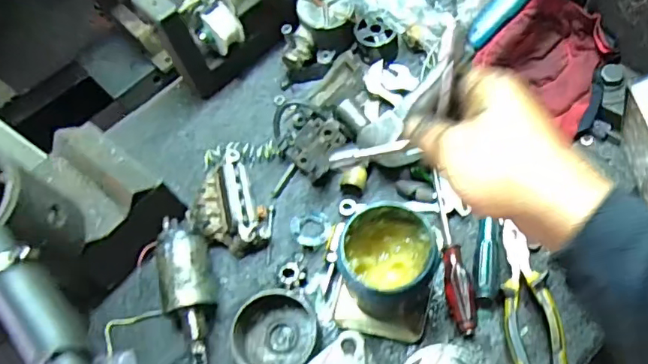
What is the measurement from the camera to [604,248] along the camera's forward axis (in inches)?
9.07

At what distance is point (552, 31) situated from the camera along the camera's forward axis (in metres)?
0.567

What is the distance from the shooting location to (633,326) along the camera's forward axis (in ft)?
0.746

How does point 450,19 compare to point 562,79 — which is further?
point 450,19

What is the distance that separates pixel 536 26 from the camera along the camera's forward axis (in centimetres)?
57.2

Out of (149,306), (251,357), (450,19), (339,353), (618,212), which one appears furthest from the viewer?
(450,19)

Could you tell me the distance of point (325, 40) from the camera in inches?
25.52

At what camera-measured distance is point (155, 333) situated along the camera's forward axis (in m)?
0.547

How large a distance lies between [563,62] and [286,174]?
1.122ft

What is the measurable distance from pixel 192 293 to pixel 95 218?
12.0cm

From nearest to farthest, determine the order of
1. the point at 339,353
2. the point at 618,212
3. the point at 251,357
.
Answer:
the point at 618,212 → the point at 339,353 → the point at 251,357

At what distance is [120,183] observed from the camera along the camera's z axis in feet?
1.749

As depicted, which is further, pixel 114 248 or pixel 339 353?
pixel 114 248

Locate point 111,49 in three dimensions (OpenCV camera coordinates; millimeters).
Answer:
(-347, -216, 954)

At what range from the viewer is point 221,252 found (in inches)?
22.76

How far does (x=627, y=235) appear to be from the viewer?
22.3cm

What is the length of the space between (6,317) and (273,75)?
0.431 m

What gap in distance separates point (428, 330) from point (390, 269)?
0.255 feet

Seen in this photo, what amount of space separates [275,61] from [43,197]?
351mm

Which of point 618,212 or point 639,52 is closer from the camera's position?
point 618,212

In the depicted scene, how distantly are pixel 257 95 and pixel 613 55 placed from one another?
1.389ft

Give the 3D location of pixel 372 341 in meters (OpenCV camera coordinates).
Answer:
(0.052, 0.166, 0.514)

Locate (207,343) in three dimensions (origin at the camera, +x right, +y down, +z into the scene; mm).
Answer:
(-116, 167, 534)
